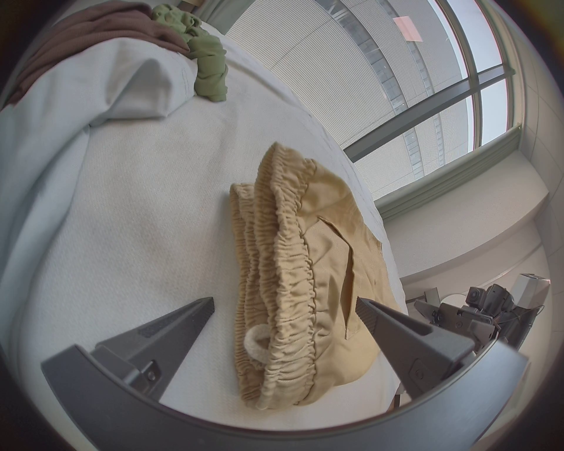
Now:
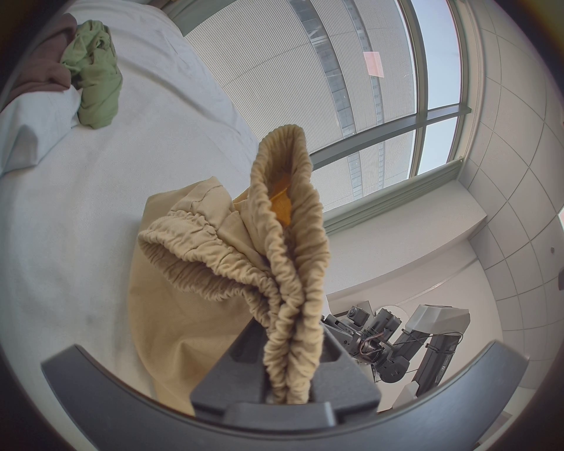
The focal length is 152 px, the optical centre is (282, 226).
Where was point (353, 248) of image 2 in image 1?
[422, 229]
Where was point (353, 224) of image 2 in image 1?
[421, 203]
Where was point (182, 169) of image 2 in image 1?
[295, 144]
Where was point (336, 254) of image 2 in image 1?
[404, 238]
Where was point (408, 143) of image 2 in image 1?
[464, 111]
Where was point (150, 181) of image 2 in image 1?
hidden
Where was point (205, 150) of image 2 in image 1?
[300, 130]
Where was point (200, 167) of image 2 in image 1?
[303, 144]
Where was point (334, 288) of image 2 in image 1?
[402, 272]
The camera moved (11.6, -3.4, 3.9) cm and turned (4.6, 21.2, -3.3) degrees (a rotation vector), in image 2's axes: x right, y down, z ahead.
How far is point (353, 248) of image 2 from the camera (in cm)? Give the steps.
In image 1: (422, 229)
Lens distortion: too large to triangulate
Estimated depth ≈ 189.3 cm
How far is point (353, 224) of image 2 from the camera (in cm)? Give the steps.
In image 1: (421, 203)
Lens distortion: too large to triangulate
Estimated depth ≈ 197.1 cm
